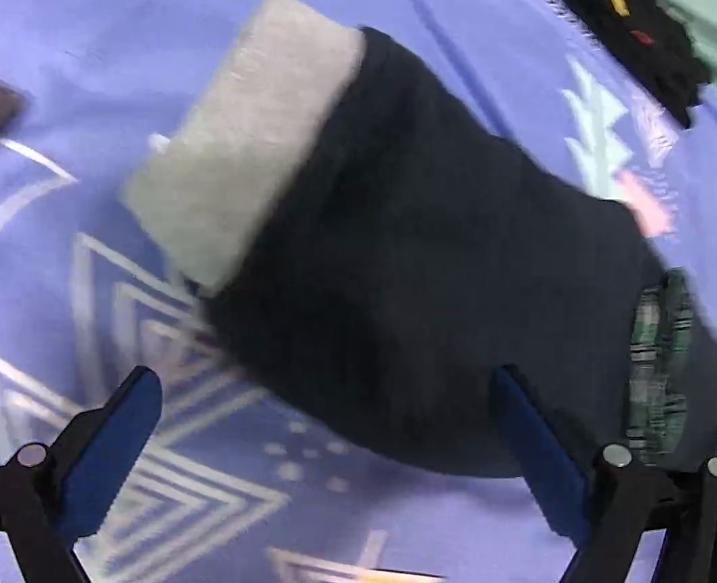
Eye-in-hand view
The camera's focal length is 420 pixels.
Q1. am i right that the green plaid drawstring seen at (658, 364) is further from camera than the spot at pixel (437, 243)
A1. Yes

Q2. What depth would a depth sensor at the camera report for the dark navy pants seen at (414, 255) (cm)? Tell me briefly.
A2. Roughly 13.2 cm.

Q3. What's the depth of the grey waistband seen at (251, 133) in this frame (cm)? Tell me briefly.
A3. Estimated at 10.8 cm.

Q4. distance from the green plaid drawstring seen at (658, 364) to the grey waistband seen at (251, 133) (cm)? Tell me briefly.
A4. They're about 24.5 cm apart.

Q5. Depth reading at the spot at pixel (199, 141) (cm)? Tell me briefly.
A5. Roughly 10.4 cm from the viewpoint.

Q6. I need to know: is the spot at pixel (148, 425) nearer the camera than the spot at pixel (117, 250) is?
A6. Yes

